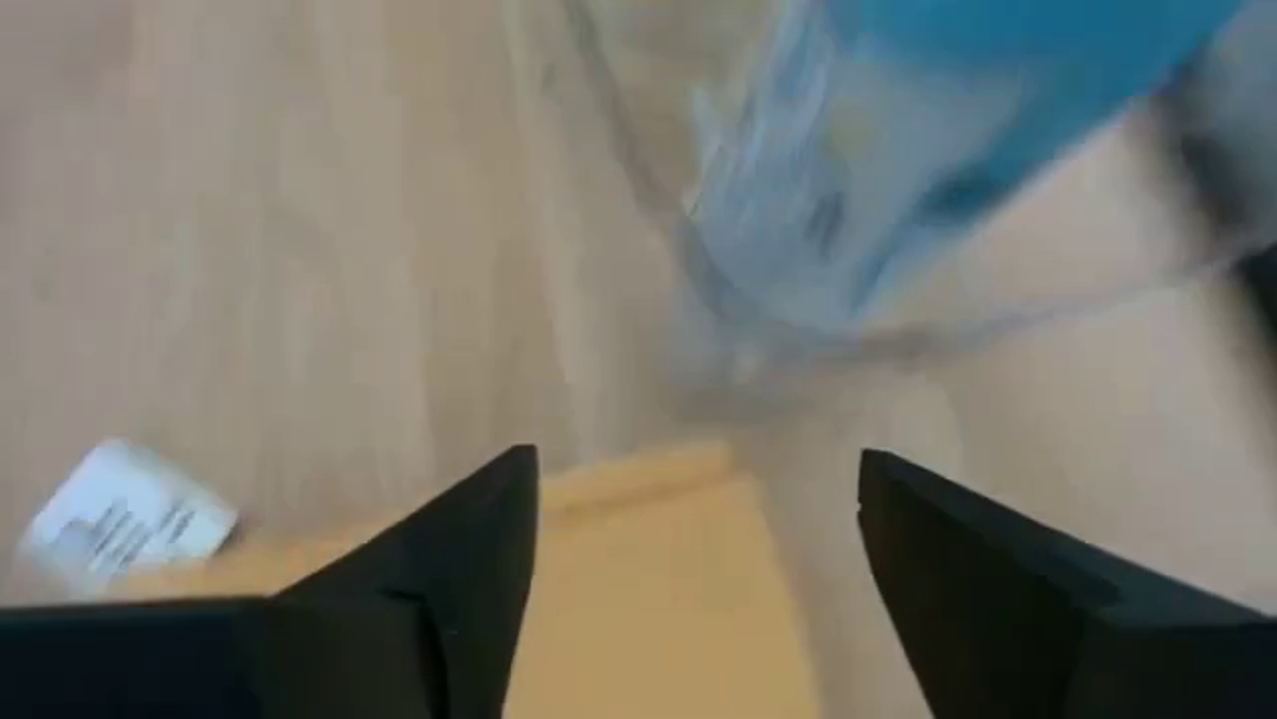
How far should the jaws open to grab the white tag?
=> 4.3 centimetres
From this vantage point, how far off is the white tag?
=> 19.2 centimetres
